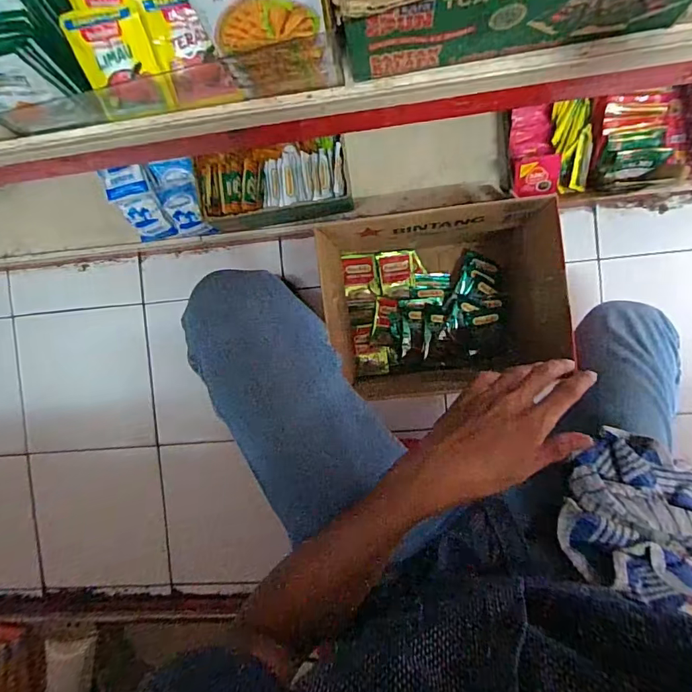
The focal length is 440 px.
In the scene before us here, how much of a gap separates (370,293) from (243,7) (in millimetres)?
573

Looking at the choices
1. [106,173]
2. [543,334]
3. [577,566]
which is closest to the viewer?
[577,566]

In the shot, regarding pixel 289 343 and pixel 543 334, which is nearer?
pixel 289 343

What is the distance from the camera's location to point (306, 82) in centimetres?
36.5

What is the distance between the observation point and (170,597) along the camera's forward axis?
3.145ft

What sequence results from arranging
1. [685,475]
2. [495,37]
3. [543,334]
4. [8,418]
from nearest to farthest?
1. [495,37]
2. [685,475]
3. [543,334]
4. [8,418]

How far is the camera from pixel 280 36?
1.005ft

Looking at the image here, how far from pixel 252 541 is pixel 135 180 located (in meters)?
0.831

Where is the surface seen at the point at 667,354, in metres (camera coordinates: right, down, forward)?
(0.410, 0.010, 0.568)

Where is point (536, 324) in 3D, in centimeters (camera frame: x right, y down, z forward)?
(28.2, -3.2, 65.9)

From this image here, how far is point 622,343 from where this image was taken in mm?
571

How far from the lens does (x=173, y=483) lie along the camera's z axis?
0.979 metres

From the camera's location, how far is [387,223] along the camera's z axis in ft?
2.061

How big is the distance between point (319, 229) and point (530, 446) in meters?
0.389

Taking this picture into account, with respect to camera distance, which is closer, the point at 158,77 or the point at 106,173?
the point at 158,77

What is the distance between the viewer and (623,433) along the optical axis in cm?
48.4

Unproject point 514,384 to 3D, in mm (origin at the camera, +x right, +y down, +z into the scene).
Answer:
(144, 33, 380)

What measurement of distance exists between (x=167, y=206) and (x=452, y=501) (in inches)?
27.57

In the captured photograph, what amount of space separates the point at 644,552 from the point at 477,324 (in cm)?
46.8

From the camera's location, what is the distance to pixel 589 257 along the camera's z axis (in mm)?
838

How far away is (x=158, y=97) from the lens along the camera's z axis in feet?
1.256

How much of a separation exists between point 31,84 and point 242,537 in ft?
3.205

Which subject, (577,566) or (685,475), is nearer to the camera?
(577,566)
